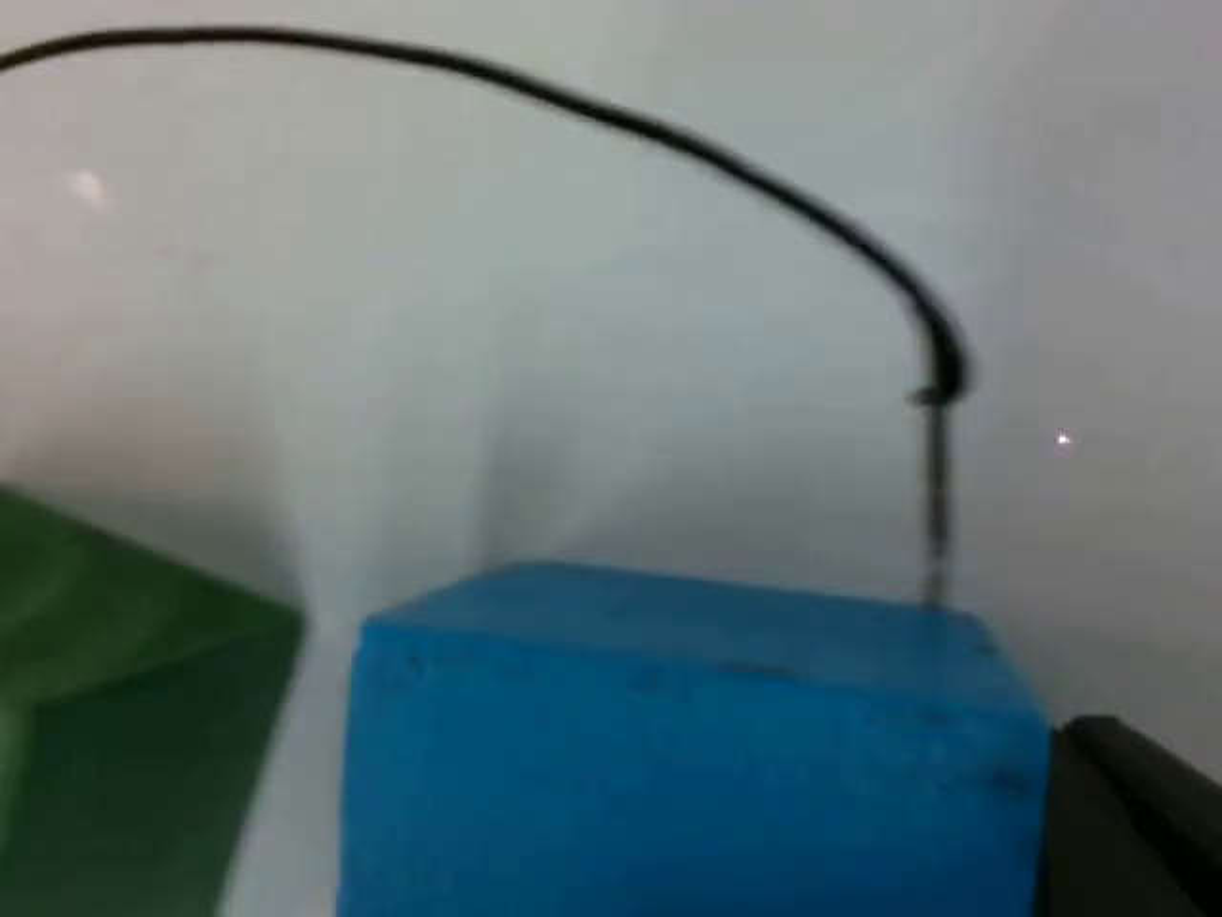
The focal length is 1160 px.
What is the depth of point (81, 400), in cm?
14.8
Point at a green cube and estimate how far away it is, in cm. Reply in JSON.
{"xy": [115, 709], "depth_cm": 11.1}
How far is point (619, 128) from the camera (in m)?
0.134
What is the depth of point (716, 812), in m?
0.092
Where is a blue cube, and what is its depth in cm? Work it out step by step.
Location: (688, 747)
Endpoints: (346, 740), (1049, 740)
Apparent size = 1049 - 346 = 703 px
True size ≈ 5.6 cm
Depth = focal length * true size / apparent size = 1160 * 5.6 / 703 = 9.2 cm
